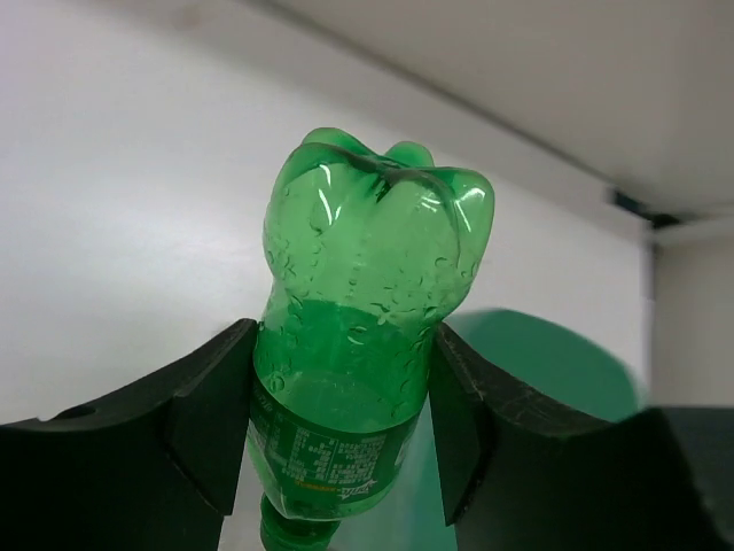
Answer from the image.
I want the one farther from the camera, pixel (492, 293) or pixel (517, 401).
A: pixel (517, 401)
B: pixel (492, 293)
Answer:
B: pixel (492, 293)
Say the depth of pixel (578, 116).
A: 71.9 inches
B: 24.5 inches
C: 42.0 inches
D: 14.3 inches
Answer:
B: 24.5 inches
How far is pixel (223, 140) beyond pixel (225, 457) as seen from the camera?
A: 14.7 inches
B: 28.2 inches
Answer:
A: 14.7 inches
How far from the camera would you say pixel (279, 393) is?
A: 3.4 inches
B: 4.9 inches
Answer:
B: 4.9 inches
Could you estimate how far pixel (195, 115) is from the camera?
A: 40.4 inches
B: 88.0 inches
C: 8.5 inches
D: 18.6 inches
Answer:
D: 18.6 inches
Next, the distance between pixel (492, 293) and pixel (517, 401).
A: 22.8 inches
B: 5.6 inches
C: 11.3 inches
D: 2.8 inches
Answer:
A: 22.8 inches
